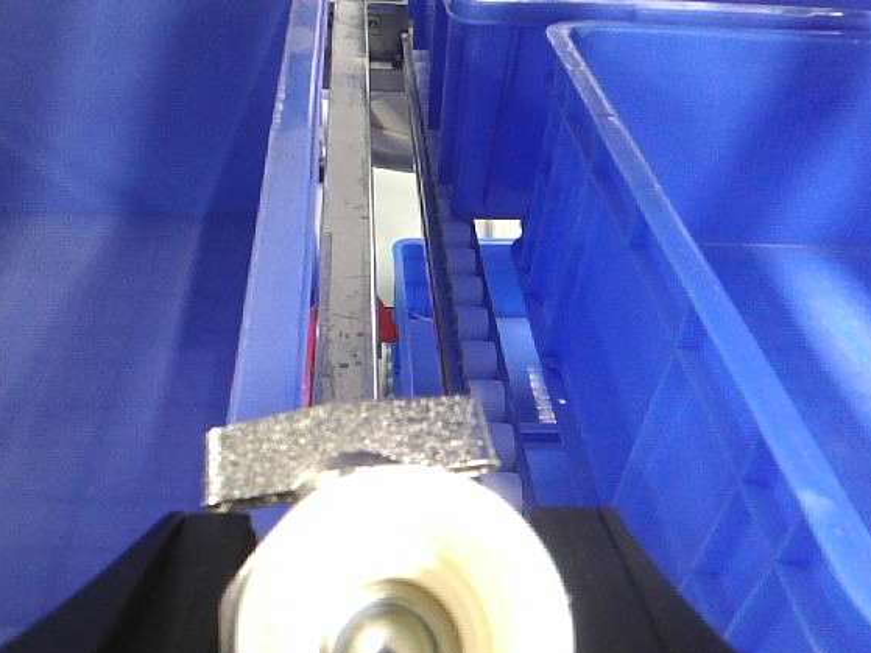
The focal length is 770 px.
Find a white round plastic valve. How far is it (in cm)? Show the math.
Pixel: (404, 596)
Edges: (222, 607), (567, 607)
Size in the image = 567 - 222 = 345 px
Physical size ≈ 3.8 cm
Depth = focal length × physical size / size in the image = 770 × 3.8 / 345 = 8.5 cm
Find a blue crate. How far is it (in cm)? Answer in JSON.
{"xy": [709, 279], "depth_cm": 27.6}
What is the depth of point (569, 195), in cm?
42.9
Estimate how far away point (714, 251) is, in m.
0.582
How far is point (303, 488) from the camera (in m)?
0.111
